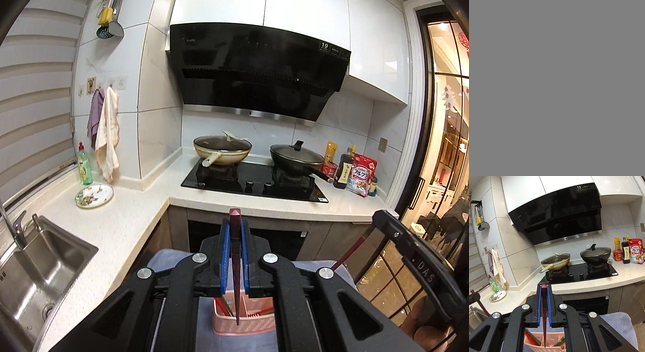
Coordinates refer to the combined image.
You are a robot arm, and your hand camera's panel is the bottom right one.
camera range to the spot at (x=612, y=278) = 67.7 centimeters
depth reading for the spot at (x=584, y=190) = 60.2 centimeters
nearer of the spot at (x=560, y=258) and the spot at (x=537, y=262) = the spot at (x=560, y=258)
